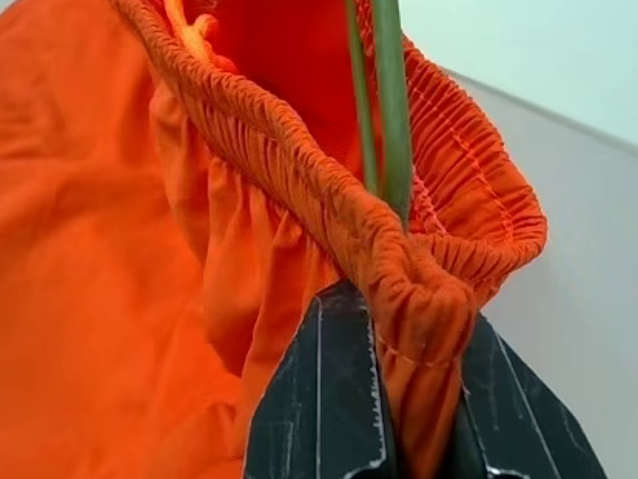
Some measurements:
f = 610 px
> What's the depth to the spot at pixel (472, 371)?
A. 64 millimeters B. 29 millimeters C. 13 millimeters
A. 64 millimeters
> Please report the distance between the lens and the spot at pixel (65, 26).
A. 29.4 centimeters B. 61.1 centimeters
A. 29.4 centimeters
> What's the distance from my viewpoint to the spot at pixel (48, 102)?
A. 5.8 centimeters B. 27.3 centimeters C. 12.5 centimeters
B. 27.3 centimeters
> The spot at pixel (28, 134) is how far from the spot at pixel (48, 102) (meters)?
0.019 meters
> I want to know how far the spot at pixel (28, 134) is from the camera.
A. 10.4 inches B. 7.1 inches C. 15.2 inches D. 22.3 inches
A. 10.4 inches
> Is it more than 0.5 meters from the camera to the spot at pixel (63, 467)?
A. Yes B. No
B. No
